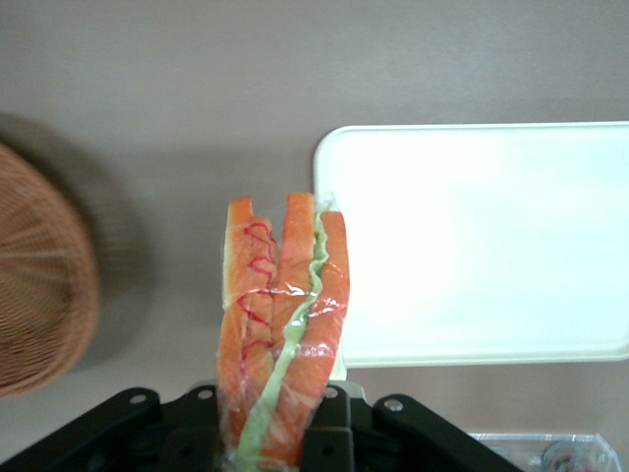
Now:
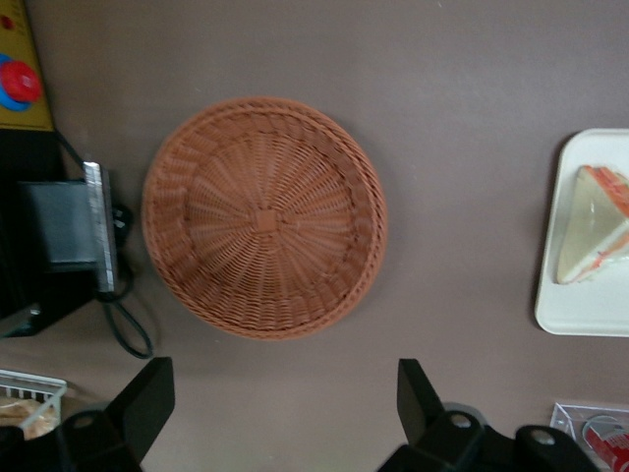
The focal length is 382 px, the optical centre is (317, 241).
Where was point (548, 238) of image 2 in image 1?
hidden
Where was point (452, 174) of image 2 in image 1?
[190, 190]
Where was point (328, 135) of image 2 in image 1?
out of view
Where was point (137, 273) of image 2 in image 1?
out of view
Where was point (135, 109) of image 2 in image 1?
out of view
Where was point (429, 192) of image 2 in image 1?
[167, 213]
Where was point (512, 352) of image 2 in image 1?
hidden
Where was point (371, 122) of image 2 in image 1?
[73, 129]
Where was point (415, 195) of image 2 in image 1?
[150, 218]
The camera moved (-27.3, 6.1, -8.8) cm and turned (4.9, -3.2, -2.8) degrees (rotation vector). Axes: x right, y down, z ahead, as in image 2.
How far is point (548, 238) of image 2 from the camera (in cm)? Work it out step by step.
In image 1: hidden, so can't triangulate
Depth by eye ≈ 48.2 cm
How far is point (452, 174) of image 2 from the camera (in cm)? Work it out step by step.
In image 1: (190, 190)
Lens distortion: small
With the camera's turn undone = (190, 190) rotated by (-4.9, 3.2, 2.8) degrees = (216, 218)
Parallax in x = 216 - 452 = -236 px
Pixels from centre = 216 - 317 = -101 px
Depth = (focal length * move right - pixels from centre * move ahead) / parallax = (382 * (-27.3) - (-101) * (-8.8)) / (-236) = (-10428.6 - 888.8) / (-236) = -11317.4 / (-236) = 48.0 cm
